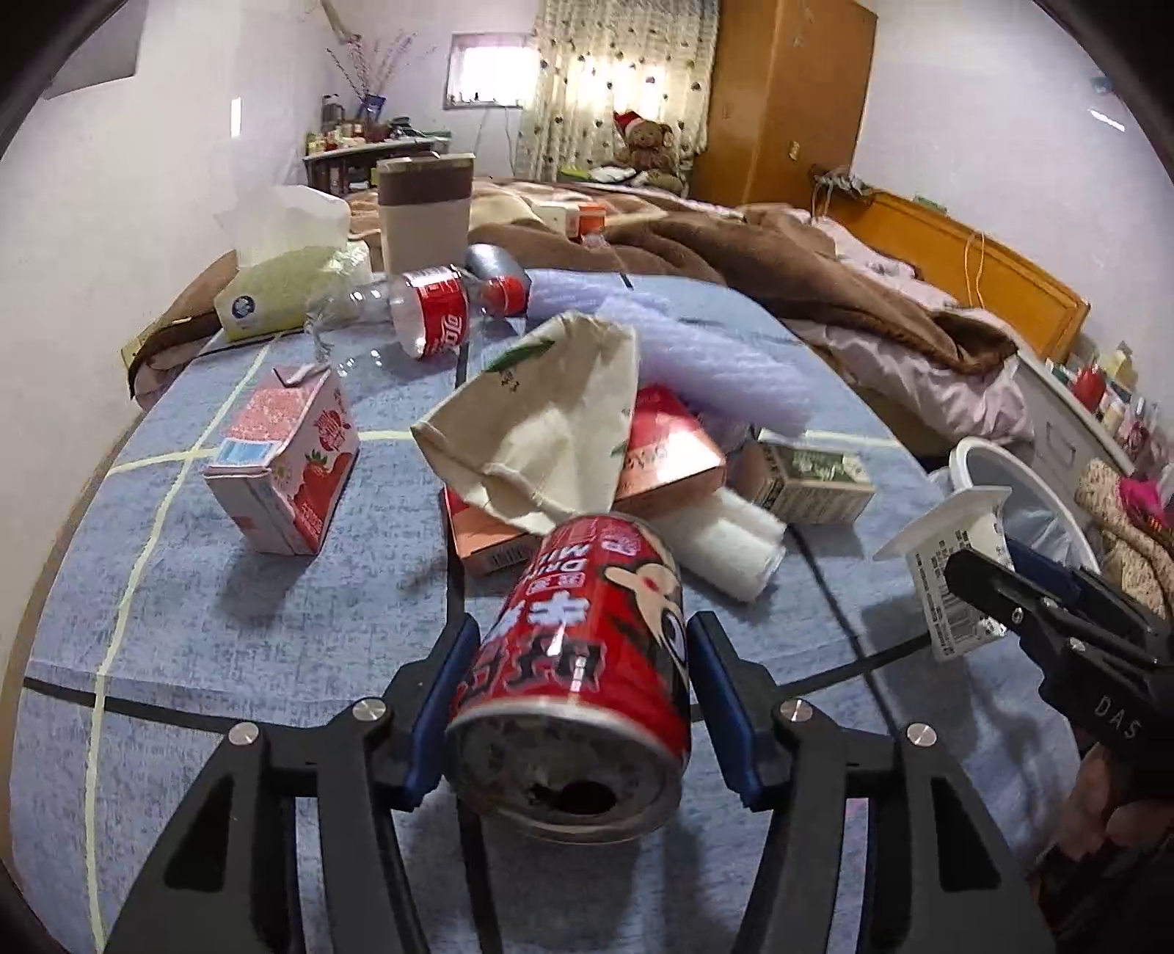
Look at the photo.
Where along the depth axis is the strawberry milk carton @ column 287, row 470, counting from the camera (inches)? That's 5.6 inches.
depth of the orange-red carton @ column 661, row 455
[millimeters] Roughly 178 millimeters.
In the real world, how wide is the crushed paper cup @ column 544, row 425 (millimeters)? Best guess: 82 millimeters.
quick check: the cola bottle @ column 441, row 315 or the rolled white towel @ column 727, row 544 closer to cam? The rolled white towel is closer.
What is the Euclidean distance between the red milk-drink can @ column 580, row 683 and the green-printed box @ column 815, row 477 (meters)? Close to 0.169 meters.
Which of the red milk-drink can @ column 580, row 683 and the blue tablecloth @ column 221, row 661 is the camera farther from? The blue tablecloth, I'd say.
